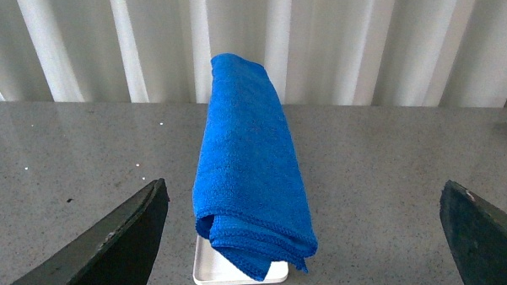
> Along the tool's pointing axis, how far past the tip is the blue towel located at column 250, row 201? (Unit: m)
0.144
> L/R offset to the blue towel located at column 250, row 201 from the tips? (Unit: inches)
1.0 left
